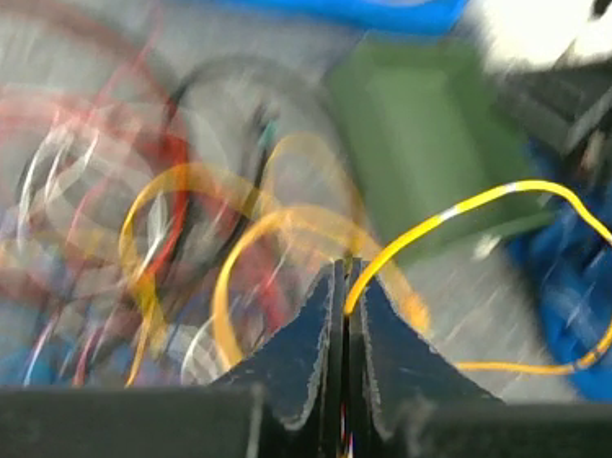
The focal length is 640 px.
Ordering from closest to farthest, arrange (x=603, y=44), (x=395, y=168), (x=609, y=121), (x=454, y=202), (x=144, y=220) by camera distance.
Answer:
(x=609, y=121), (x=144, y=220), (x=395, y=168), (x=454, y=202), (x=603, y=44)

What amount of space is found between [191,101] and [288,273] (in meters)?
0.150

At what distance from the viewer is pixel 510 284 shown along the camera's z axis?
636 millimetres

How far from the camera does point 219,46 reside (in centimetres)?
53.0

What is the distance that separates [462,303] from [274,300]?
0.677 feet

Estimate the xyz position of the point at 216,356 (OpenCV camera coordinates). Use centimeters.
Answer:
(-5.7, 8.1, 42.0)

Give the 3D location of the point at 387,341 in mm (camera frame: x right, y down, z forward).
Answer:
(12, 17, 96)

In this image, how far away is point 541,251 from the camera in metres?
0.617

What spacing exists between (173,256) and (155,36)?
0.600ft

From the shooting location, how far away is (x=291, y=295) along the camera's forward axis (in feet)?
1.566

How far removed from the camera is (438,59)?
63.8 centimetres

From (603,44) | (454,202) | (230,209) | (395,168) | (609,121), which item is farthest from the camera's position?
(603,44)

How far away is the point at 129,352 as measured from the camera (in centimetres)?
39.2

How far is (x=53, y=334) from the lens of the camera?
0.376 m

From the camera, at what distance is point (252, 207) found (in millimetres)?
483

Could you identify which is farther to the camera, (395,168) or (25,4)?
(395,168)

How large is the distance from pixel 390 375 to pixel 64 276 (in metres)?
0.343

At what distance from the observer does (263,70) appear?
547 mm

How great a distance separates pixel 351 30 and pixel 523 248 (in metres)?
0.279

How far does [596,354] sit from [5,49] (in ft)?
1.941

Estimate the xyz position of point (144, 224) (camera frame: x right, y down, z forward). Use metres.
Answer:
(-0.105, -0.004, 0.426)

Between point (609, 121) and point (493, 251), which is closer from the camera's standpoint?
point (609, 121)
